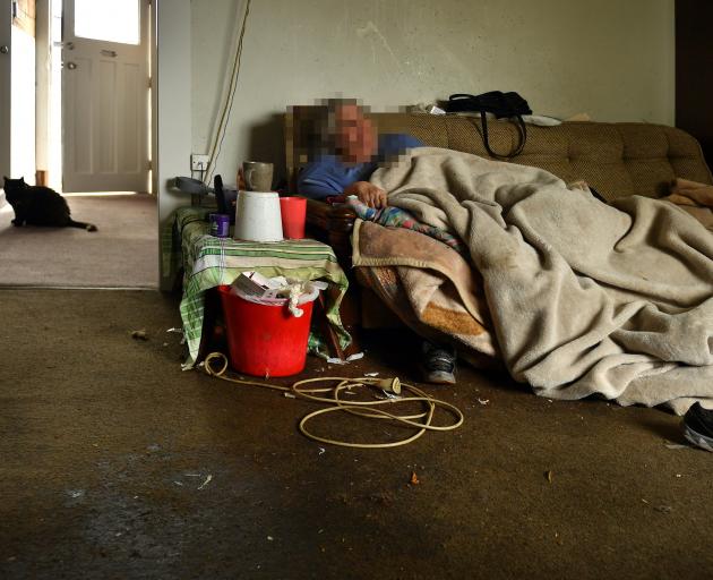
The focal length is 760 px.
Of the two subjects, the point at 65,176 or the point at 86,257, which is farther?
the point at 65,176

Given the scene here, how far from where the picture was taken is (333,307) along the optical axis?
2303 mm

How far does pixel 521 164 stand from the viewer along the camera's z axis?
10.1 feet

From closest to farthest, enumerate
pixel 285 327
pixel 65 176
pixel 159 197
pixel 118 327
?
pixel 285 327 < pixel 118 327 < pixel 159 197 < pixel 65 176

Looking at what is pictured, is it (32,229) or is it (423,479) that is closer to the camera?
(423,479)

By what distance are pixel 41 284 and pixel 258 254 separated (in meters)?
1.55

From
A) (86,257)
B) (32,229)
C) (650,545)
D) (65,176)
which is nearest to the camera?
(650,545)

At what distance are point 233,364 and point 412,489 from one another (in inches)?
34.6

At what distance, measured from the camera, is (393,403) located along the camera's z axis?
1.98 metres

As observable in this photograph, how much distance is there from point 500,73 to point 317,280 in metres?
1.75

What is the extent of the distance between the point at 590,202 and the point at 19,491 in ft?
6.03

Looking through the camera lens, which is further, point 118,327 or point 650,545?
point 118,327

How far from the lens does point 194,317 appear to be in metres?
2.18

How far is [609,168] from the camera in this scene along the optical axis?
3.38m

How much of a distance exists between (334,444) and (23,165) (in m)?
5.59

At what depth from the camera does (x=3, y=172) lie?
593cm

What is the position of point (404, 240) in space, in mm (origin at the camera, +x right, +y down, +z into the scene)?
(140, -143, 2213)

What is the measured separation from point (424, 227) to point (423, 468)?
92cm

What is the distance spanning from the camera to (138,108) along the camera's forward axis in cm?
687

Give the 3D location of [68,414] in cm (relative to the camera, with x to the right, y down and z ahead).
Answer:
(-69, 30, 181)

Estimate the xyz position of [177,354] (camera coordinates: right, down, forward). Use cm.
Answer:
(-56, 20, 237)

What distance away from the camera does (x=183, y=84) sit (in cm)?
316

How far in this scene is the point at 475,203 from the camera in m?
2.43
